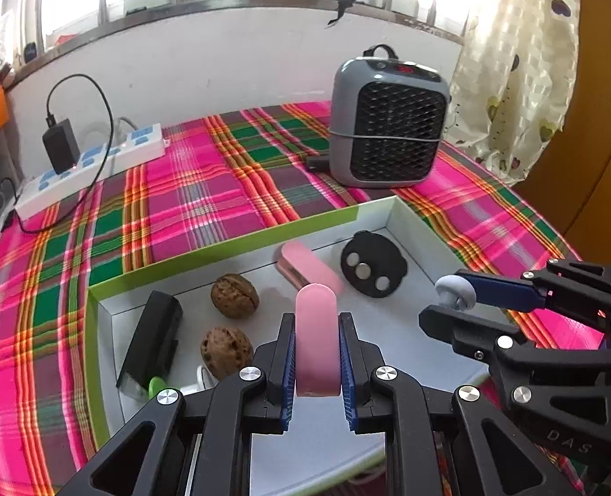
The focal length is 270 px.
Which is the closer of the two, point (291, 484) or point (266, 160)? point (291, 484)
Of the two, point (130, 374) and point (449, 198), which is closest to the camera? point (130, 374)
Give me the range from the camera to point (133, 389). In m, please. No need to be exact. 0.10
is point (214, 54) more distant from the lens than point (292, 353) Yes
